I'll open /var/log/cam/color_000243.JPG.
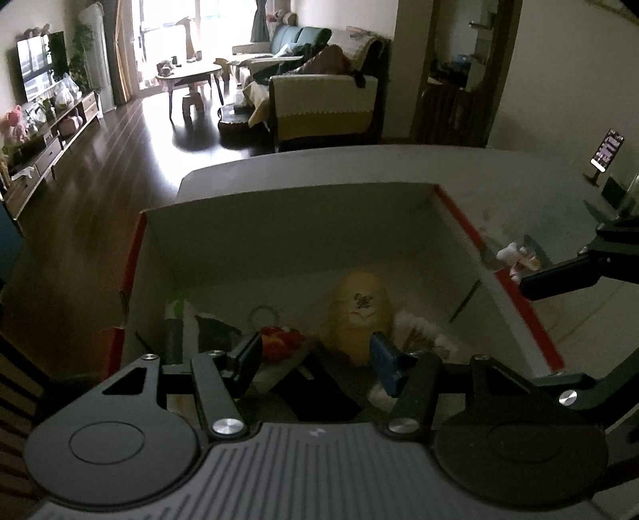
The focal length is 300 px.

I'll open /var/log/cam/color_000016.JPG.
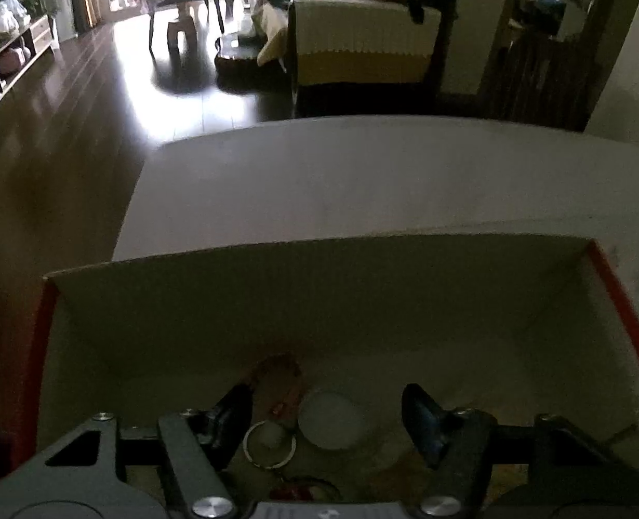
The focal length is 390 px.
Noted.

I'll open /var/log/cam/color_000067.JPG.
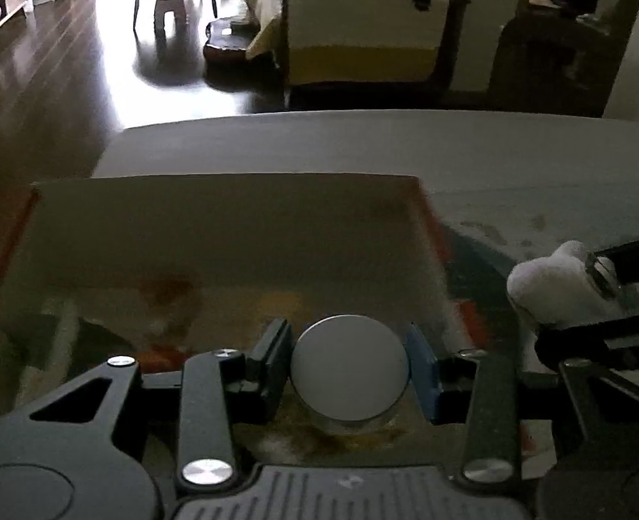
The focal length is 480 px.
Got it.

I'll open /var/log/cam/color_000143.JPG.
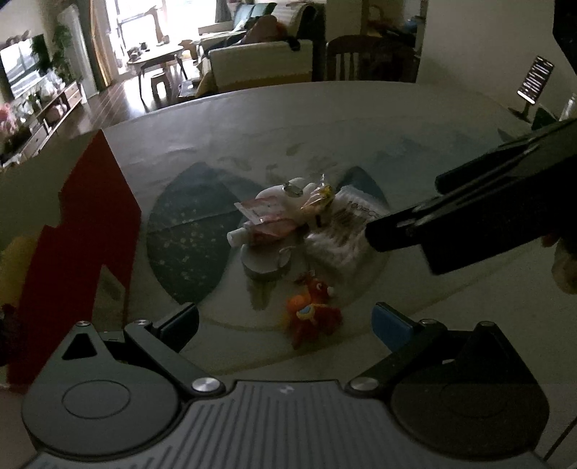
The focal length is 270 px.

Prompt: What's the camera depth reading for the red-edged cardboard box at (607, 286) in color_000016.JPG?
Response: 165 millimetres

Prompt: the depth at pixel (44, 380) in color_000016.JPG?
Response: 119 millimetres

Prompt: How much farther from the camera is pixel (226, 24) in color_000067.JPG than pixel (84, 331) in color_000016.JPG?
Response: 2402 millimetres

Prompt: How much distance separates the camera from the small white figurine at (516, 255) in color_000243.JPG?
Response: 331 millimetres

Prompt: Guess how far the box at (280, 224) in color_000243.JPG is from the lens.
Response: 270 millimetres

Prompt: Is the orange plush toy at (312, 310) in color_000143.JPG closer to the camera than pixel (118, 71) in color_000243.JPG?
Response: yes

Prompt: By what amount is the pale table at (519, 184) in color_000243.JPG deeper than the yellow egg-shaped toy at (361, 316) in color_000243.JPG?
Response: 322 millimetres

